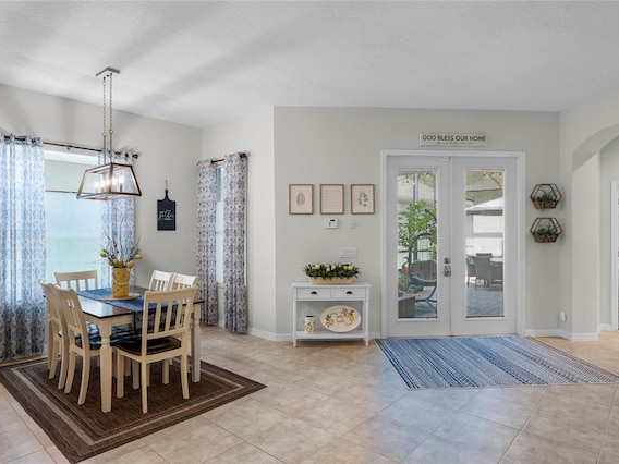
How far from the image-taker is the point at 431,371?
145 inches

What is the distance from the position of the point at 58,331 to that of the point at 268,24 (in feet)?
10.5

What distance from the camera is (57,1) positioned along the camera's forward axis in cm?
269

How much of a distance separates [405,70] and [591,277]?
11.5 ft

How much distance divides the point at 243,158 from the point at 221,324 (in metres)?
2.38

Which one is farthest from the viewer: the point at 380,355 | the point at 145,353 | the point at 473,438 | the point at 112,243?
the point at 112,243

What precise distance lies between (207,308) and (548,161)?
499 centimetres

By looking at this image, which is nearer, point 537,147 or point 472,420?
point 472,420

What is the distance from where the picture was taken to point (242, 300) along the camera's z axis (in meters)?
5.12

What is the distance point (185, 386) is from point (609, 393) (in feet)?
11.4

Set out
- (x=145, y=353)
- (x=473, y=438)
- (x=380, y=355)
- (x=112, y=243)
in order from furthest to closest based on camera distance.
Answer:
(x=112, y=243)
(x=380, y=355)
(x=145, y=353)
(x=473, y=438)

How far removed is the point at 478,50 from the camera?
328cm

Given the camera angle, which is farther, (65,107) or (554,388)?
(65,107)

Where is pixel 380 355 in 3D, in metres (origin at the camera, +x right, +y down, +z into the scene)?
(0.77, 1.34, 4.18)

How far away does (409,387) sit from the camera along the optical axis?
3.33m

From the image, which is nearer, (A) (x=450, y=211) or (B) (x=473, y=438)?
(B) (x=473, y=438)

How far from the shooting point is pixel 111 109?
15.8 feet

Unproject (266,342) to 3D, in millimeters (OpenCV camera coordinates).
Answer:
(-521, 1350, 4769)

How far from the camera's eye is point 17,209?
164 inches

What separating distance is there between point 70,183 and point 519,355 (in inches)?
217

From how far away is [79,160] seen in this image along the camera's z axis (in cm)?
483

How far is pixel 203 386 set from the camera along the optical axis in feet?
11.3

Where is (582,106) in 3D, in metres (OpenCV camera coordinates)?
(3.22, -1.48, 4.49)
